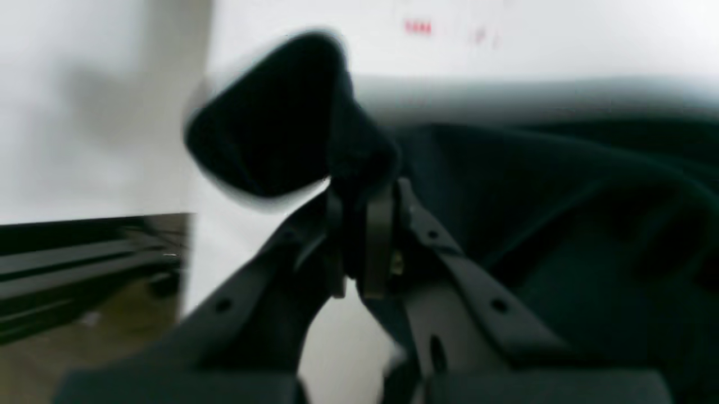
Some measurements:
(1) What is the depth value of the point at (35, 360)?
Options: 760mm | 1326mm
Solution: 1326mm
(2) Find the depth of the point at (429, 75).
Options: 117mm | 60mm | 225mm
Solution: 225mm
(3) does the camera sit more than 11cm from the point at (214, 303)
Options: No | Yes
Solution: No
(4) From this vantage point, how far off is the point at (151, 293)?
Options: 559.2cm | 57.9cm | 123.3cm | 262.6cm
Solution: 123.3cm
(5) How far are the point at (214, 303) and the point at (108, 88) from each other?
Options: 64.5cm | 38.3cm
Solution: 38.3cm
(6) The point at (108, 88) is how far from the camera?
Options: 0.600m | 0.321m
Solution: 0.321m
